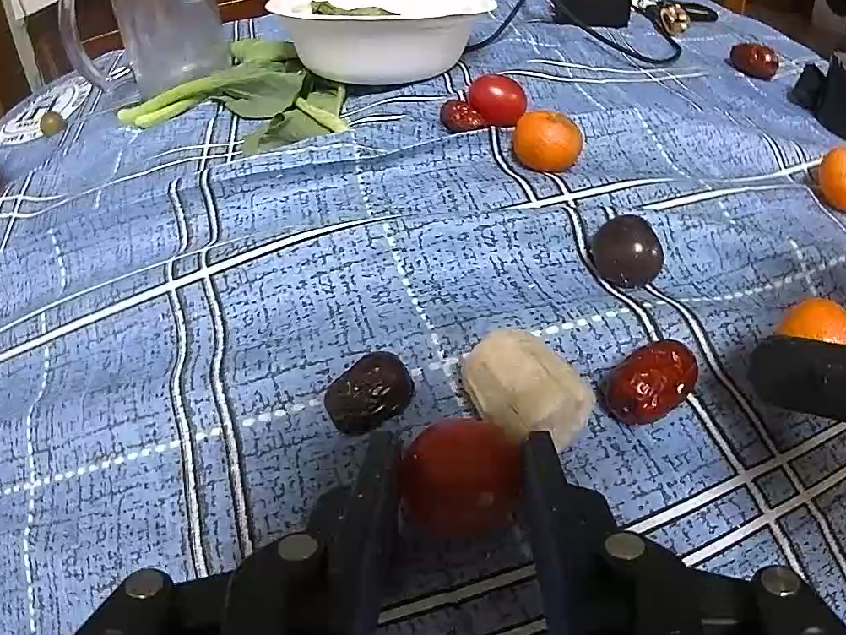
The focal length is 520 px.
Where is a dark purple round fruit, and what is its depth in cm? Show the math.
Pixel: (626, 250)
Opposite edges: (609, 220), (642, 286)
Size in the image = √((642 - 609)² + (286 - 220)²) = 74 px
True size ≈ 2.7 cm
Distance = focal length × true size / size in the image = 520 × 2.7 / 74 = 19.0 cm
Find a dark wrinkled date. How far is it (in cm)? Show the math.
Pixel: (369, 391)
Opposite edges: (328, 417), (407, 369)
Size in the image = √((407 - 328)² + (417 - 369)²) = 92 px
True size ≈ 2.7 cm
Distance = focal length × true size / size in the image = 520 × 2.7 / 92 = 15.3 cm
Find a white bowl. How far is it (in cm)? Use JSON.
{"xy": [380, 43], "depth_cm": 26.9}
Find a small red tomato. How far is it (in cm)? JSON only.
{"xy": [460, 475], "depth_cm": 11.4}
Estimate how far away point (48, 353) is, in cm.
16.5
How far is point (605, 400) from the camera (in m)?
0.156
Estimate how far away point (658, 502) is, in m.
0.130
